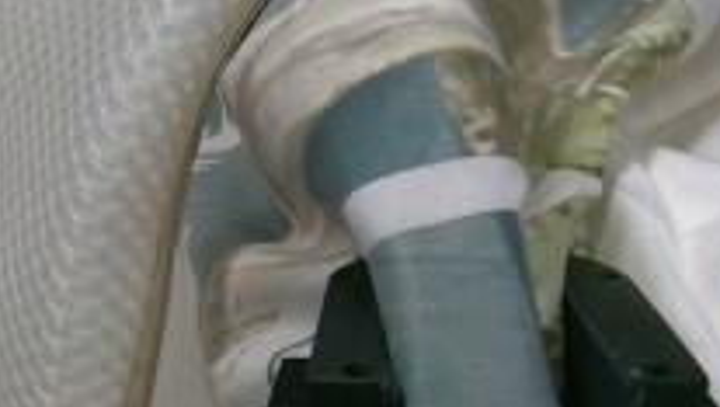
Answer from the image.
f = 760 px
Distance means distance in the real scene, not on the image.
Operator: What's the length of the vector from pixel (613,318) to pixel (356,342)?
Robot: 2.8cm
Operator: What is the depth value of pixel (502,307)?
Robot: 7.9cm
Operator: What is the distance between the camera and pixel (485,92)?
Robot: 8.6cm
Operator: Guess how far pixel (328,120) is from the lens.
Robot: 8.7cm
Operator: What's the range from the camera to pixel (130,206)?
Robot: 12.4cm
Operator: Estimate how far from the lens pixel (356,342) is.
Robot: 8.0cm
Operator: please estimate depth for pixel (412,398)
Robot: 7.6cm
